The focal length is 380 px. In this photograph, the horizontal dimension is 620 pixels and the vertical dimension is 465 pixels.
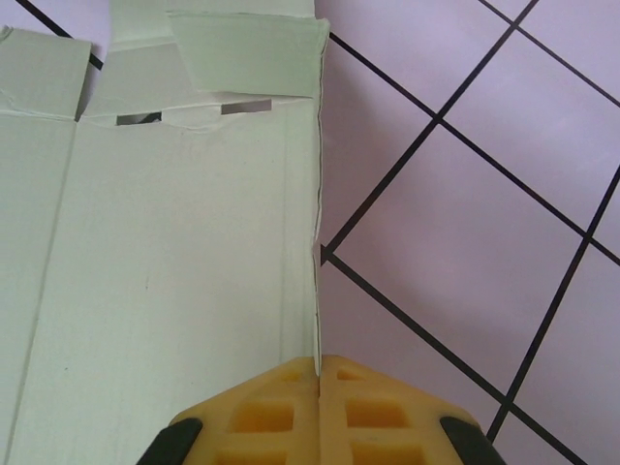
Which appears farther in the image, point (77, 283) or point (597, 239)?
point (597, 239)

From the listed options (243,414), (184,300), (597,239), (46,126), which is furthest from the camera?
(597,239)

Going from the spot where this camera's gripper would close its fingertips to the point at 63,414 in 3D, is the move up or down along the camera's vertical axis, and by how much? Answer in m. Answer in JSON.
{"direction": "down", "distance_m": 0.024}

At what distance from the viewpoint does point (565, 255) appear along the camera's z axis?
0.630 ft

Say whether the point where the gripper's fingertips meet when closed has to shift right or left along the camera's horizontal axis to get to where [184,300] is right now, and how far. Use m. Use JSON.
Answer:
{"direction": "left", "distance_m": 0.046}

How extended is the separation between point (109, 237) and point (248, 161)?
60mm

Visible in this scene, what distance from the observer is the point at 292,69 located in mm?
125

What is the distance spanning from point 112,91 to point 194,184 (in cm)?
6.1

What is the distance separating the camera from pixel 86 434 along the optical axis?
0.124 meters

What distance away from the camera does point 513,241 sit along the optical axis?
0.619 feet

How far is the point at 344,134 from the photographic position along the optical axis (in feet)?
0.622

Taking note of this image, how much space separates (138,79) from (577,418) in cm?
24.4

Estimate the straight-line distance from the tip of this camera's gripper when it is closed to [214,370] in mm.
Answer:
49

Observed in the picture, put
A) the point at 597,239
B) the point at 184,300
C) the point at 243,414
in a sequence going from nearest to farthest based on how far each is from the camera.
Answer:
the point at 243,414 → the point at 184,300 → the point at 597,239

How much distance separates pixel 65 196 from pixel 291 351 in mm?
107

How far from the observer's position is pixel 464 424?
0.199 feet

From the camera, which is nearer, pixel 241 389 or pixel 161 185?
pixel 241 389

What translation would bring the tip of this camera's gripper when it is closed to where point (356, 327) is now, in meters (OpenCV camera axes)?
(0.017, 0.004, 0.067)

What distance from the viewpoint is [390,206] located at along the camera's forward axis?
0.181 meters

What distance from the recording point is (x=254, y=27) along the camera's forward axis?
0.106m

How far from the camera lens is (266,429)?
0.239 feet

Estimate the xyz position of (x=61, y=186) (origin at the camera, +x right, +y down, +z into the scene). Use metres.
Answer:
(-0.098, -0.020, 0.149)

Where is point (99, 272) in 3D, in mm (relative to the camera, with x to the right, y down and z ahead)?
(-77, 13, 139)

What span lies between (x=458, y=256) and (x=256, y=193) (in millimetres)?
100

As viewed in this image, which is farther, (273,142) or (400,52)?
(400,52)

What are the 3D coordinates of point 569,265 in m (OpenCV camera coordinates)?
(0.130, 0.015, 0.191)

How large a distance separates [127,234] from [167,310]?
0.034m
